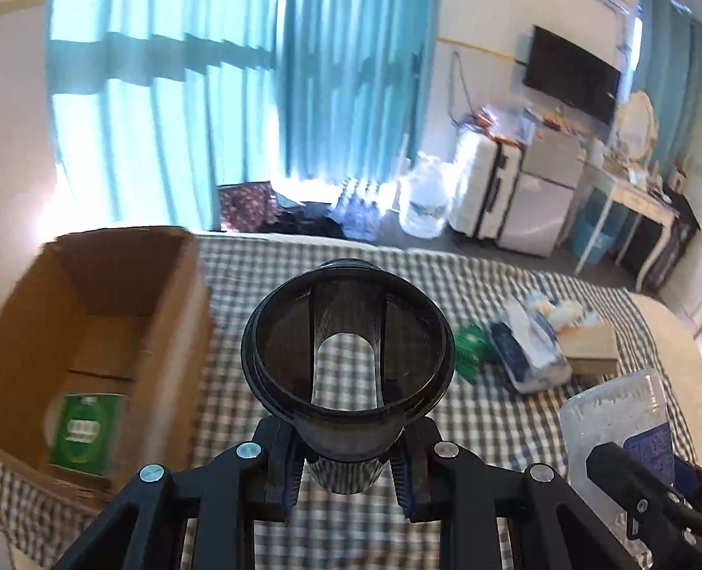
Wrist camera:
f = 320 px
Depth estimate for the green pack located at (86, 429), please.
18 cm

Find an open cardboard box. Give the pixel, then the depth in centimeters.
(94, 316), 36 cm

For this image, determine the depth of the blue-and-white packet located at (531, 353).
32 cm

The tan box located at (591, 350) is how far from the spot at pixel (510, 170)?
139 cm

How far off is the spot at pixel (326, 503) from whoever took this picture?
24 cm

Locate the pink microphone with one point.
No pink microphone visible

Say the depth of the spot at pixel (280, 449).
8 cm

